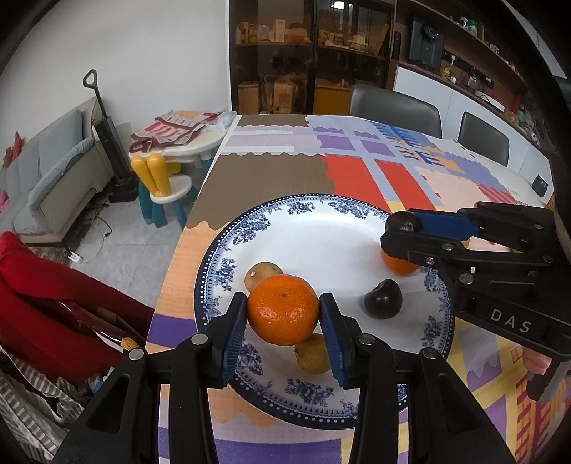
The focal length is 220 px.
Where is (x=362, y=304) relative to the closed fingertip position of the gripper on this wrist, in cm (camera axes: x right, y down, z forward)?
(6.2, 1.3, 2.8)

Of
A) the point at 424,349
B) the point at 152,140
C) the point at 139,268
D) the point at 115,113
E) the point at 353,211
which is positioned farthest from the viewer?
the point at 115,113

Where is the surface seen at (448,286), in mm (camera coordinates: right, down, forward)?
(72, 19, 74)

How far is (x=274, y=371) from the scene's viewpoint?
11.9cm

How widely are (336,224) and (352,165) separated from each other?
15.3 cm

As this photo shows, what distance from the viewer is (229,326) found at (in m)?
0.085

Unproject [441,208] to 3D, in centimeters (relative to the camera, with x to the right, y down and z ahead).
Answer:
(23.1, -5.0, 25.6)

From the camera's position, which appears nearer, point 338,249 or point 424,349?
point 424,349

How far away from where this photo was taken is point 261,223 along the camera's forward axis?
206mm

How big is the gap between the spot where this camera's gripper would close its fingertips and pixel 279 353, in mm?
38

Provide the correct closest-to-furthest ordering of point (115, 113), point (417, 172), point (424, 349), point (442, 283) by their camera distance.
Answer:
point (424, 349), point (442, 283), point (417, 172), point (115, 113)

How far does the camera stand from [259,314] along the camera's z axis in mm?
102

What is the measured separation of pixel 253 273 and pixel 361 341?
92 millimetres

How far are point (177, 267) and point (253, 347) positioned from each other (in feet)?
0.320

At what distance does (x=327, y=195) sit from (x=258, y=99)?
1.095m

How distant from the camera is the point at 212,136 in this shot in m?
0.967

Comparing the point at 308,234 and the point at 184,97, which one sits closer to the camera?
the point at 308,234

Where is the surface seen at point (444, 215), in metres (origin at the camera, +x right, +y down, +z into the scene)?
(0.108, -0.018, 0.117)

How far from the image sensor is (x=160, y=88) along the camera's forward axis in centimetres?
105.5

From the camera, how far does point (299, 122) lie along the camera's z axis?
45.0 cm

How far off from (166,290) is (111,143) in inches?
65.66

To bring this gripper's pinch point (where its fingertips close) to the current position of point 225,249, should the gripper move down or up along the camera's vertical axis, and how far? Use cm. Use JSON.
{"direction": "up", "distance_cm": 2.9}

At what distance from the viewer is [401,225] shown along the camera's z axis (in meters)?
0.128

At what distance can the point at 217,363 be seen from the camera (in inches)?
2.66

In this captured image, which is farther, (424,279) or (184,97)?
(184,97)

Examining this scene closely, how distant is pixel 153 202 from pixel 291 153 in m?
1.114

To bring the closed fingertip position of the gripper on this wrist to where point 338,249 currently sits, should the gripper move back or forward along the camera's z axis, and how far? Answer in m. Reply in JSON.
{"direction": "forward", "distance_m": 0.065}
